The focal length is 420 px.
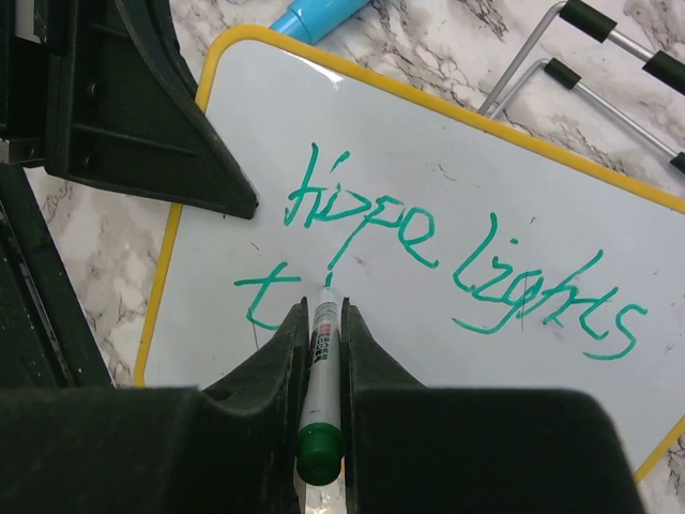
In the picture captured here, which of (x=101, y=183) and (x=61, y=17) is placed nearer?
(x=61, y=17)

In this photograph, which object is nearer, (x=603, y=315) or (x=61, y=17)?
(x=61, y=17)

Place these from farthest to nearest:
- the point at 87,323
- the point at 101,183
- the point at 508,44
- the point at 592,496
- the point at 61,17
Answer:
the point at 508,44
the point at 87,323
the point at 101,183
the point at 61,17
the point at 592,496

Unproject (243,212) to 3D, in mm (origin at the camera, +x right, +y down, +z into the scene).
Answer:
(-46, -21, 192)

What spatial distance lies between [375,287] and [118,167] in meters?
0.13

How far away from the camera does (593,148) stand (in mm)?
310

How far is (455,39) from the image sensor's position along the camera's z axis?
32.8 cm

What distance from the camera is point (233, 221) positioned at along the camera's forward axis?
0.20 meters

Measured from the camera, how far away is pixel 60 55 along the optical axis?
153 mm

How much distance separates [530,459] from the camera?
3.1 cm

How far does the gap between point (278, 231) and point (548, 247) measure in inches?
4.98

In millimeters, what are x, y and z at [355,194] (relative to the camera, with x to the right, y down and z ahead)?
(5, -29, 191)

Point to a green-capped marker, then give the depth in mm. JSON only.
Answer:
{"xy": [323, 359], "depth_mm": 114}

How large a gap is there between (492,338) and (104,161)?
19.8cm

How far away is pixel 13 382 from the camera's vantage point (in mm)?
295

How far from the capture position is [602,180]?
7.22 inches

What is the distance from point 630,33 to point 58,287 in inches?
18.86

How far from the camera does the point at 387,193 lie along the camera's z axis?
19.0 centimetres
